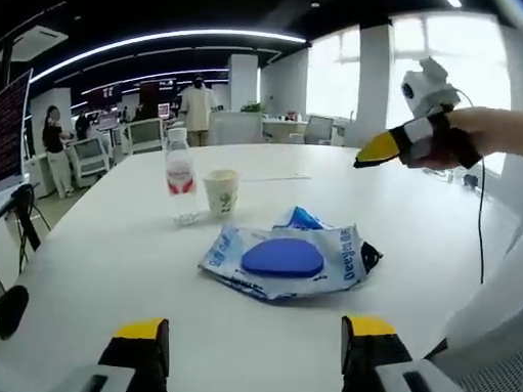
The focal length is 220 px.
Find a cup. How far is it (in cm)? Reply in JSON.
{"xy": [220, 183], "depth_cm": 37.8}
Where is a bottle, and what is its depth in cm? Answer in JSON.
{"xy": [179, 166], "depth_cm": 34.0}
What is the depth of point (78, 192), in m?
2.497
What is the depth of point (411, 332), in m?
0.192
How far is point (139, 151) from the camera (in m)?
2.334
